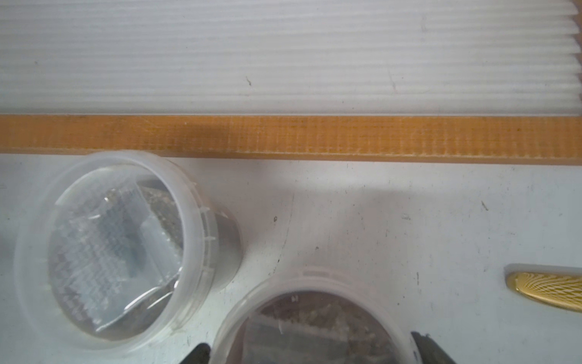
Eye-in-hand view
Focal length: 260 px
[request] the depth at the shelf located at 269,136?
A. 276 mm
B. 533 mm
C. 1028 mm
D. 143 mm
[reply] D
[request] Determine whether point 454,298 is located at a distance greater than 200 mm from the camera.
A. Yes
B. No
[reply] B
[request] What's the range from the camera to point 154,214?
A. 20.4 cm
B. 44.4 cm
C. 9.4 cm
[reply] C
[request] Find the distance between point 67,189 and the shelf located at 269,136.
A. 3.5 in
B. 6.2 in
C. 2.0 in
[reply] A
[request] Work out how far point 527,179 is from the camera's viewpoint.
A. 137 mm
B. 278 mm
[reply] A
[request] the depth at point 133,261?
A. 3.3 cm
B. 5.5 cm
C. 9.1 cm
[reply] C
